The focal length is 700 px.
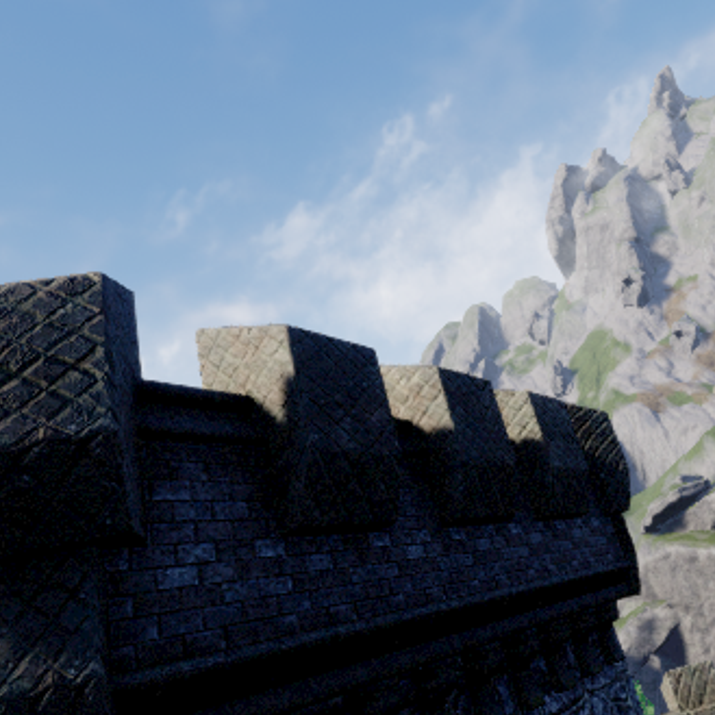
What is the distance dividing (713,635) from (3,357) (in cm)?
8631

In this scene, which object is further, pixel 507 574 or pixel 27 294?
pixel 507 574

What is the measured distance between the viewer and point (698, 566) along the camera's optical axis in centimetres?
7572

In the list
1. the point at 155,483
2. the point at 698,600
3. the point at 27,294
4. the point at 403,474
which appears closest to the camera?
the point at 27,294

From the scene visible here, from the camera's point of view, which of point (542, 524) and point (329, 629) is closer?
point (329, 629)

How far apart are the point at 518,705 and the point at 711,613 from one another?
78917 mm

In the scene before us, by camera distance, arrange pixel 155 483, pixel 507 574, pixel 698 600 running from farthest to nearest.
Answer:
pixel 698 600 → pixel 507 574 → pixel 155 483

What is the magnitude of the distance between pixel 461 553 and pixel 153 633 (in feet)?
13.6

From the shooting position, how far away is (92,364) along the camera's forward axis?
4741 mm

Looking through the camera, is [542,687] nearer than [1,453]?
No

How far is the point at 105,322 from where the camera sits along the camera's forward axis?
4.88 m

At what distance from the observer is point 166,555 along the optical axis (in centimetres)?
517

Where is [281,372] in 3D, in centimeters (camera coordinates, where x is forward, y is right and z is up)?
(635, -66, -12)

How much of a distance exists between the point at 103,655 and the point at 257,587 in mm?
1451

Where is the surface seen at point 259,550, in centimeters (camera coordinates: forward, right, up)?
(583, -76, -155)

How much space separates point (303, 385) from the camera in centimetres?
625

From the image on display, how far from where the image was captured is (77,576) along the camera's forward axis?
456cm

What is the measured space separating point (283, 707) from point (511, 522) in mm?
4649

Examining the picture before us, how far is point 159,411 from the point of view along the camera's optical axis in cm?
564

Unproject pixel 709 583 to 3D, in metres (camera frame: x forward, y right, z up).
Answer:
(74.65, 38.54, -24.47)

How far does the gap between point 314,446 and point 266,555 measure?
945 mm

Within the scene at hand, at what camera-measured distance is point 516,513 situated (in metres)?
9.51

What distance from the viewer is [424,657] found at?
6967 millimetres
